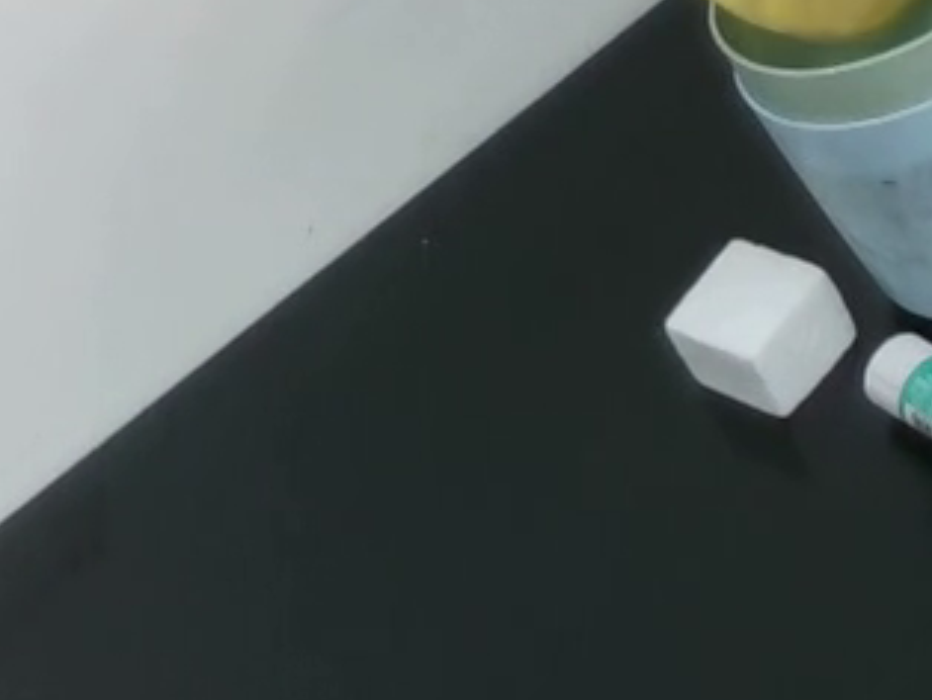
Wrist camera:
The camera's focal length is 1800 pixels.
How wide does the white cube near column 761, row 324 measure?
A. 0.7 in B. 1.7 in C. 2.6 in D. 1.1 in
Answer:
B.
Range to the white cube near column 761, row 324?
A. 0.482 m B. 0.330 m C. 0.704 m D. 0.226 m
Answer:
A.
